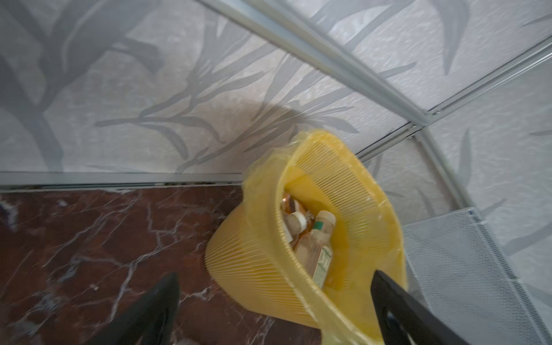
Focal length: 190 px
Query: How far away along the pointing direction is the marble seen at (90, 246) from the gripper fingertips? Use millimetres.
Result: 181 mm
Query: Suppose you drive the end effector forward by 200 mm. Would you still come up short of the bin seen at (315, 169)?
Result: yep
